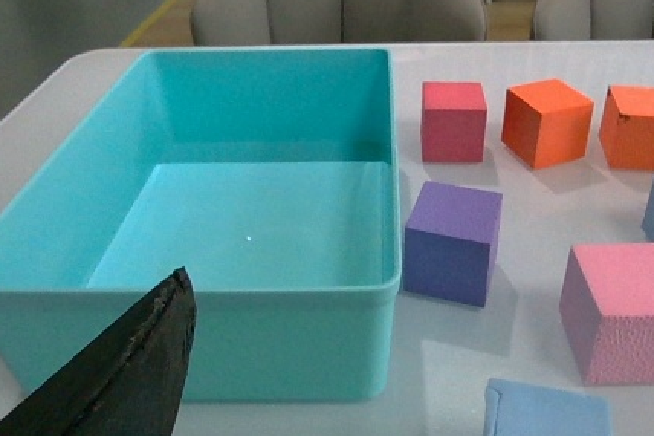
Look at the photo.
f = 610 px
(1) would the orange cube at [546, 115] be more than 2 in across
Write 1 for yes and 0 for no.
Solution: 1
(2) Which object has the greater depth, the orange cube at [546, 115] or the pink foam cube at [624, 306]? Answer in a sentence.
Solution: Of the orange cube at [546, 115] and the pink foam cube at [624, 306], the one sitting further away is the orange cube.
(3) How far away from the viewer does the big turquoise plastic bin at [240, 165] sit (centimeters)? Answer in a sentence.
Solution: Measured from the camera, the big turquoise plastic bin at [240, 165] is 58.6 cm away.
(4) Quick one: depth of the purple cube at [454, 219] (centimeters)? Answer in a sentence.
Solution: In camera coordinates, the purple cube at [454, 219] has a depth of 41.2 cm.
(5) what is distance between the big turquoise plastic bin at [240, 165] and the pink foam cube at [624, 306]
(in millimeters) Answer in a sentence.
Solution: The 3D distance between the big turquoise plastic bin at [240, 165] and the pink foam cube at [624, 306] comes to 368 mm.
